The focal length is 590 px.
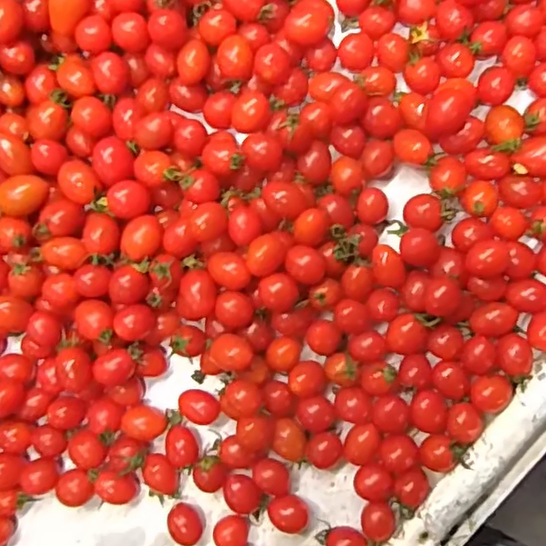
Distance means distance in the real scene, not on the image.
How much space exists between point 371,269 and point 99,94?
0.238 m

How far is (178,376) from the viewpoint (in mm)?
455

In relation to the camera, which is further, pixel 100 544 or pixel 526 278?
pixel 100 544

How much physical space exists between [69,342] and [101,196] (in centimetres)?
10.8

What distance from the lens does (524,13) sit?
0.404 m

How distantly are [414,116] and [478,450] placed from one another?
236 millimetres

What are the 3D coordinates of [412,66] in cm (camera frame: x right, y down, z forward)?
(9.8, -14.5, 41.1)

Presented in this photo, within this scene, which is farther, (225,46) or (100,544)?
(100,544)

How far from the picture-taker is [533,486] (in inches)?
46.88

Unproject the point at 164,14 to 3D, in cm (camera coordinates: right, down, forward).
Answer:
(-7.4, -17.7, 40.2)

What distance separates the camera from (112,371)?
42.2 centimetres

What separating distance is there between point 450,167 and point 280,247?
0.425 ft

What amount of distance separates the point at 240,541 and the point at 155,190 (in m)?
0.261

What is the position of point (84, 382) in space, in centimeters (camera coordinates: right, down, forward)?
(-13.5, 7.9, 42.4)

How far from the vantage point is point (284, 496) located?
0.426 metres

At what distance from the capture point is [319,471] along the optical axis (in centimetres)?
43.6

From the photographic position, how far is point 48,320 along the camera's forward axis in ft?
1.415

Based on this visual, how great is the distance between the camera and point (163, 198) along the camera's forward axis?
1.440 ft

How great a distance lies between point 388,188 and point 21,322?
0.956ft

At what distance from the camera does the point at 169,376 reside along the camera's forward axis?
1.496 feet
